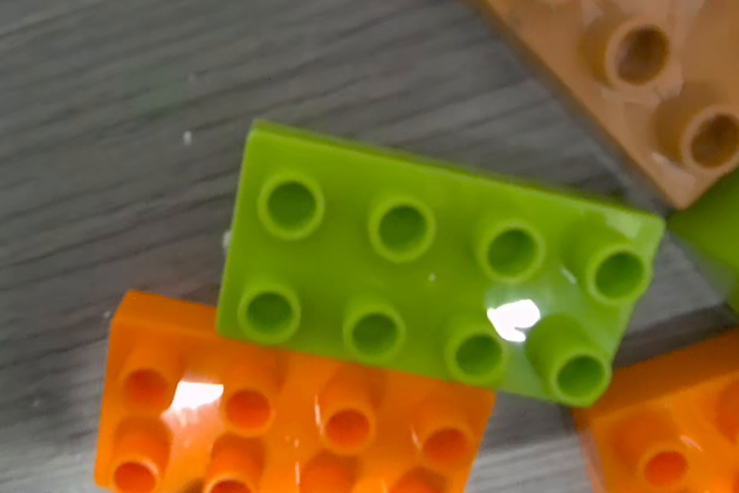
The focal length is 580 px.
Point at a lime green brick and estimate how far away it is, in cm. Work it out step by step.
Location: (421, 267)
Edge pixels: (233, 226), (629, 316)
Apparent span = √((629 - 233)² + (316 - 226)²) = 406 px
Actual span ≈ 5.9 cm
Depth = focal length × actual span / apparent span = 580 × 5.9 / 406 = 8.4 cm
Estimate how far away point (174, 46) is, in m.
0.088
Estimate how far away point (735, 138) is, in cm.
7.7
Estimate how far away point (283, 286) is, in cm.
8.1
